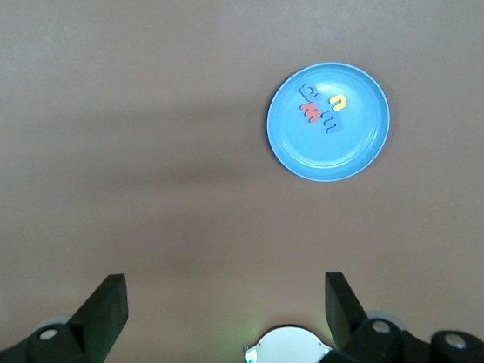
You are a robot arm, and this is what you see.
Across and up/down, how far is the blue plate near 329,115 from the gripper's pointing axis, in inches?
5.8 in to the right; 3.1 in up.

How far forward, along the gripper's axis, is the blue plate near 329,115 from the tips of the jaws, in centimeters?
Roughly 40.5 cm.

